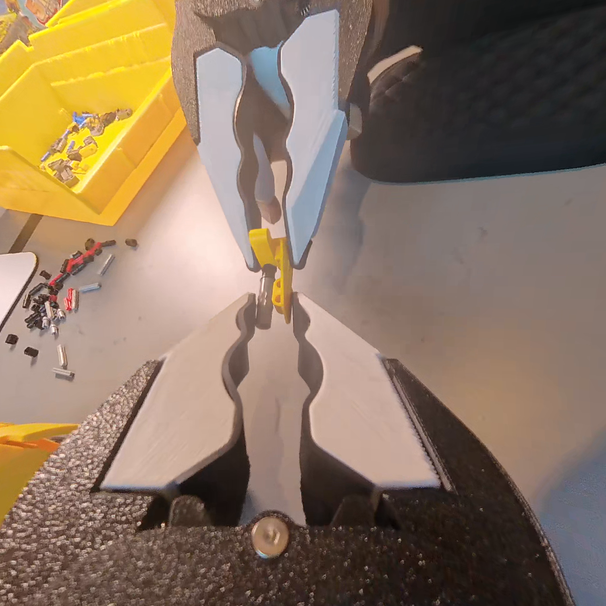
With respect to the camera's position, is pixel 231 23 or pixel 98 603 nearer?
pixel 98 603

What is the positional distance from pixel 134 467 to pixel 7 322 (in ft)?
1.21

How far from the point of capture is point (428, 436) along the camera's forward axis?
0.240ft

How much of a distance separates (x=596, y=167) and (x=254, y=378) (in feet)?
0.75

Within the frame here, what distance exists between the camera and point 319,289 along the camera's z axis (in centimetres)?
21.8

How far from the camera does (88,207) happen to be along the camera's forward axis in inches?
11.74

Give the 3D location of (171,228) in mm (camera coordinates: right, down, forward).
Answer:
(-125, -67, 303)

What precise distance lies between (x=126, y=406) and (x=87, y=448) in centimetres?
1.2

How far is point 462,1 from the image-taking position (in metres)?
0.24

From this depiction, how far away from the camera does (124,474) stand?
0.195 ft

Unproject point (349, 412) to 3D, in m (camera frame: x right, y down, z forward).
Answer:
(0.011, 0.027, 0.078)

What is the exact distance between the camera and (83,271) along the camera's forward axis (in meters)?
0.32

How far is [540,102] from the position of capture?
21.3 centimetres

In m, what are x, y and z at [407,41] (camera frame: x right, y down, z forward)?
(0.072, -0.184, 0.257)

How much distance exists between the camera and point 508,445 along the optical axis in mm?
144

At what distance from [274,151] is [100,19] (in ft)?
1.08

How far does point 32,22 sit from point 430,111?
0.60 meters

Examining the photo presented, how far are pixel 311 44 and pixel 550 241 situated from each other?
15.5 cm

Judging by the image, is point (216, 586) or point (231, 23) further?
point (231, 23)

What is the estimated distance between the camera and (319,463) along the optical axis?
0.224 feet
